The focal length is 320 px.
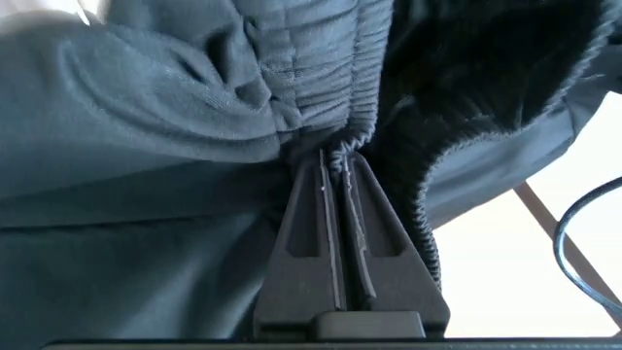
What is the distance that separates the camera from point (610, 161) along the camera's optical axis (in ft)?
3.778

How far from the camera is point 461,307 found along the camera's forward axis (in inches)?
49.49

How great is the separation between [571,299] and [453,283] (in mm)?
534

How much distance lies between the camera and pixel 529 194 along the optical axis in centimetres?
147.0

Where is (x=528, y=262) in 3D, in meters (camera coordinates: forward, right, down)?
(1.388, 0.986, 0.378)

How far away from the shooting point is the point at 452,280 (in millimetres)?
1301

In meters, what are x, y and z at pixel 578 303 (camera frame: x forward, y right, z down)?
(1.317, 1.153, 0.537)

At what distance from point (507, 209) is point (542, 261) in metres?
0.262

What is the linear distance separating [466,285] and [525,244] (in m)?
0.387

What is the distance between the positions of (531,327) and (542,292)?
17.1 centimetres

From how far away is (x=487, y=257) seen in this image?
1372mm

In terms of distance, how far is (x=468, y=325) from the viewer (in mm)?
1234

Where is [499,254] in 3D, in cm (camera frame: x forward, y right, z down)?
(138.4, 85.1, 34.2)

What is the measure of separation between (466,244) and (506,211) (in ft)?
0.989

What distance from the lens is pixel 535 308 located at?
1.299 metres

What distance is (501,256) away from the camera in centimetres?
138.2

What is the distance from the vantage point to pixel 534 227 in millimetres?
1473
